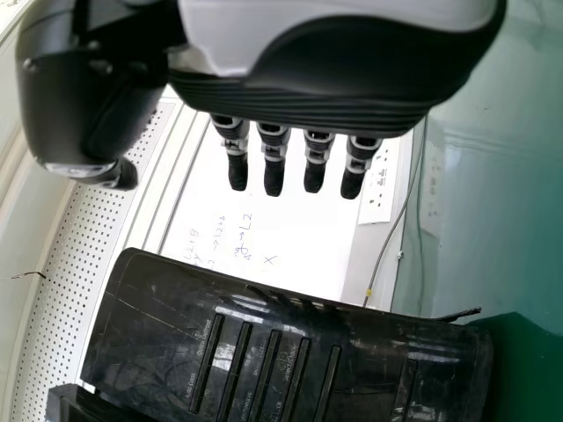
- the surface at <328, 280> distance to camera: 671 millimeters
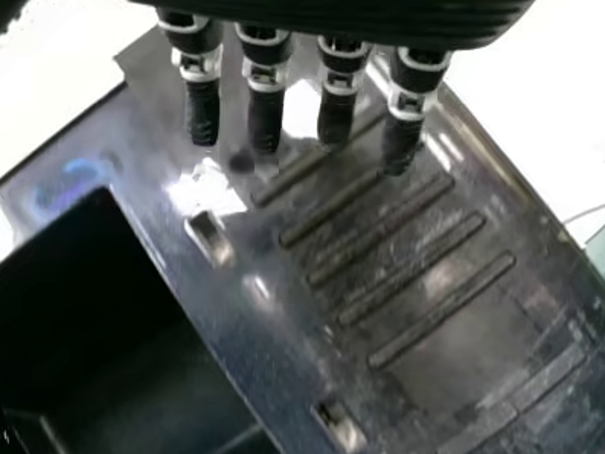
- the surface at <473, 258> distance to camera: 190 millimeters
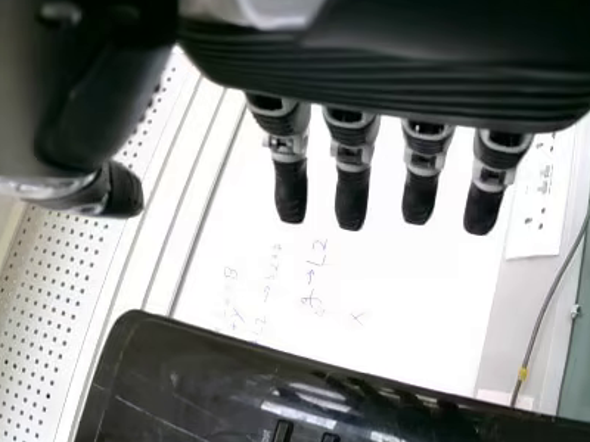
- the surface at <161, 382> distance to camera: 198 millimeters
